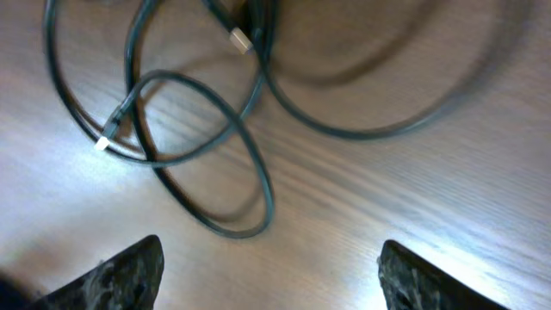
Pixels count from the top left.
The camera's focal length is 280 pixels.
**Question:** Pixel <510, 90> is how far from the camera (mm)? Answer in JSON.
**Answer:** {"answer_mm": 139}

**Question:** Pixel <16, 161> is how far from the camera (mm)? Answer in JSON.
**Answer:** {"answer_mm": 300}

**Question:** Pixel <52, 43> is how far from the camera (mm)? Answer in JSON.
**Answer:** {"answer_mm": 234}

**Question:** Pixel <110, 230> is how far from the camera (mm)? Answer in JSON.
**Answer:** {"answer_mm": 279}

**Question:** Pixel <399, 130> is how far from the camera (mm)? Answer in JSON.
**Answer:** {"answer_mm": 162}

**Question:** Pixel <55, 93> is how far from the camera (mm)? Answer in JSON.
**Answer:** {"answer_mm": 250}

